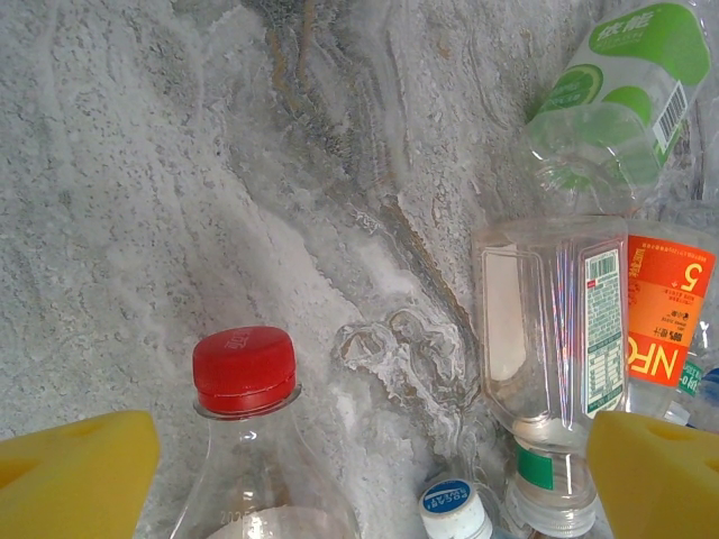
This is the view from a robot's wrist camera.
One person says the red cap at (243, 371) is left of the orange-labelled bottle at (666, 303) in the camera view; another says right. Which word did the correct person use: left or right? Answer: left
If this photo were flipped horizontally, would the orange-labelled bottle at (666, 303) appear on the right or left side of the gripper? Answer: left
Would an on-camera flash light the red cap at (243, 371) less strongly than the orange-labelled bottle at (666, 303)? Answer: no
After a quarter turn to the left, which edge would the red cap at (243, 371) be closer to, the bottom or top? Answer: bottom
